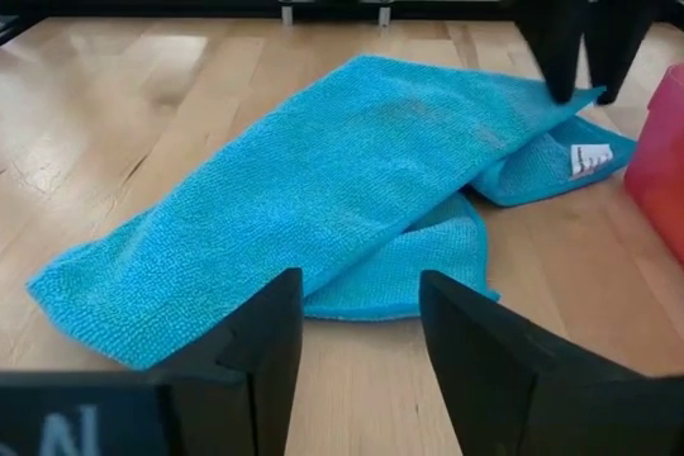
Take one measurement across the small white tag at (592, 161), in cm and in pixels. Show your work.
Actual size ≈ 2.2 cm
Opposite edges: (571, 161), (608, 161)
Size in the image = 608 - 571 = 37 px
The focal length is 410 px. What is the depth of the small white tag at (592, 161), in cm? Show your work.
Depth = focal length · actual size / size in the image = 410 · 2.2 / 37 = 24.4 cm
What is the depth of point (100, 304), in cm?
17.0
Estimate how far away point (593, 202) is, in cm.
24.3
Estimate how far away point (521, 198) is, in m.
0.239
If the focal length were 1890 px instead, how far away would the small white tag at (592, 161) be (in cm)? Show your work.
Depth = focal length · actual size / size in the image = 1890 · 2.2 / 37 = 112.4 cm
